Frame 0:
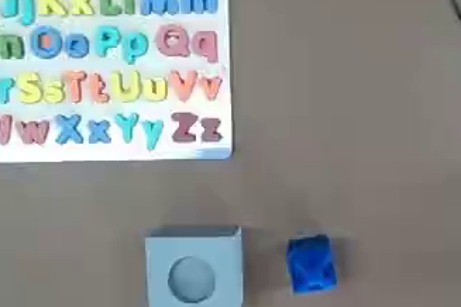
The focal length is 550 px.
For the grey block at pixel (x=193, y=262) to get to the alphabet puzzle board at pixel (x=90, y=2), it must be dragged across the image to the left.
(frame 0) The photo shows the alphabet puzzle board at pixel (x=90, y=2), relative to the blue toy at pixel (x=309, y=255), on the left.
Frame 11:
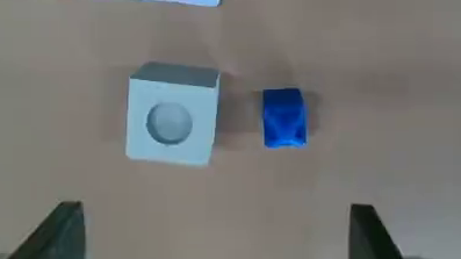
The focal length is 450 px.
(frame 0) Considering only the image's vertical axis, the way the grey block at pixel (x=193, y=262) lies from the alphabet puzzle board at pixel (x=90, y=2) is down.
